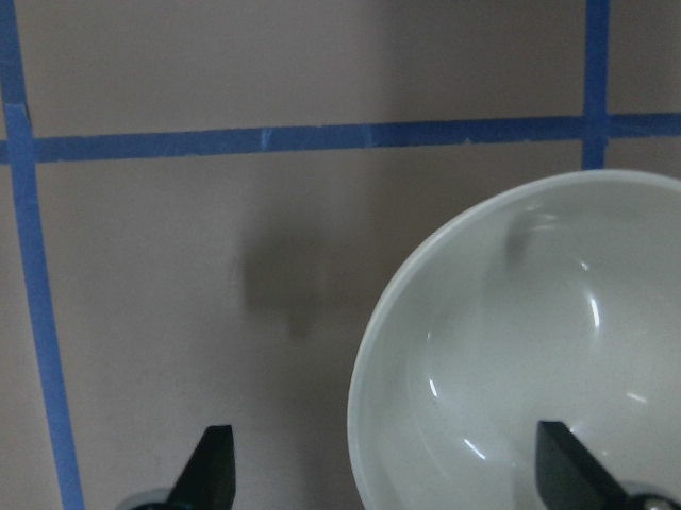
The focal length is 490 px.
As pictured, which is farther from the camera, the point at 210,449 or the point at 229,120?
the point at 229,120

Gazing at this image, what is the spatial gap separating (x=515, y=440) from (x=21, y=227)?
22.5 cm

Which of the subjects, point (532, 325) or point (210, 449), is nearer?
point (210, 449)

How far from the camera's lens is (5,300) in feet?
0.669

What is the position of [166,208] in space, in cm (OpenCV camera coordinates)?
(-7.2, -2.0, 20.1)

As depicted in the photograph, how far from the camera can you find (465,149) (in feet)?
0.666

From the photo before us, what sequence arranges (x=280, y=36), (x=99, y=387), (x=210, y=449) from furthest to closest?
(x=99, y=387)
(x=280, y=36)
(x=210, y=449)

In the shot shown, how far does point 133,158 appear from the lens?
0.197 meters

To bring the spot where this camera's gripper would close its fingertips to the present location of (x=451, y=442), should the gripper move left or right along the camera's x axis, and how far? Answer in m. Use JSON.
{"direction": "right", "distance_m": 0.034}

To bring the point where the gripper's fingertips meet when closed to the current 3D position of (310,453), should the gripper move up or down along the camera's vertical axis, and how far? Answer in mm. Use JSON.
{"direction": "down", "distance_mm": 31}

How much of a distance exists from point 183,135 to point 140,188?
0.028 m

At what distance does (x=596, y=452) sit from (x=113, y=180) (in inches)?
9.05

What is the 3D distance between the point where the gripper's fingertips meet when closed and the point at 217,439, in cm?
5.4

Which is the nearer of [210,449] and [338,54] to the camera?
[210,449]

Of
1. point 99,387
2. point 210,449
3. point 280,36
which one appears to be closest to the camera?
point 210,449

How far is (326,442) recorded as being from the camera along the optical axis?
223 mm

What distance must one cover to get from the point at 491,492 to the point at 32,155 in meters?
0.235

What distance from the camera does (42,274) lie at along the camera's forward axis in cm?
20.3

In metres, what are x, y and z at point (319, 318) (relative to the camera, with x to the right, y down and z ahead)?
(-0.010, 0.026, 0.212)

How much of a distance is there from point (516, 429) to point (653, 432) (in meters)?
0.055

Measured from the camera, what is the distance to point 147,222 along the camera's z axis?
0.202 meters

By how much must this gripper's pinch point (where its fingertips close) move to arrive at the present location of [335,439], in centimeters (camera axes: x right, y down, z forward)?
(-1.6, 2.5, 6.2)

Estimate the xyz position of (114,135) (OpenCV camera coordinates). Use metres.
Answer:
(-0.091, -0.048, 0.195)

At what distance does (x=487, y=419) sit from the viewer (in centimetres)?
21.3

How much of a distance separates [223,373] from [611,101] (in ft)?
0.653

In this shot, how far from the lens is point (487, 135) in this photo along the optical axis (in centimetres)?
20.2

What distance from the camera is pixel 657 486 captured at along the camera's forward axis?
0.665ft
